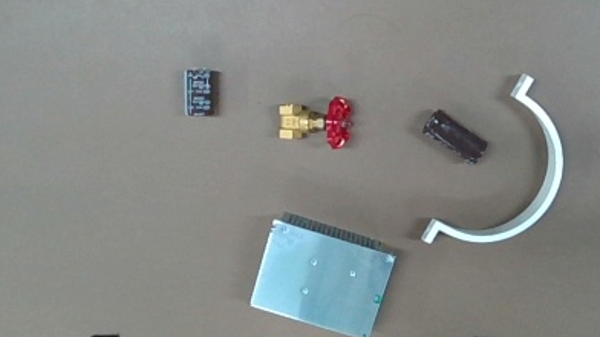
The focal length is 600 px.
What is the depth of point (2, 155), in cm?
64.9
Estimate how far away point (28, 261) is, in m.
0.67
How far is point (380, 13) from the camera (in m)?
0.61
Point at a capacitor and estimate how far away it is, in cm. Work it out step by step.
Pixel: (456, 134)
Edges: (428, 119), (483, 154)
Size in pixels = sqrt((483 - 428)^2 + (154 - 119)^2) = 65 px
Actual size: about 6.6 cm
Depth = focal length * actual size / size in pixels = 600 * 6.6 / 65 = 60.9 cm
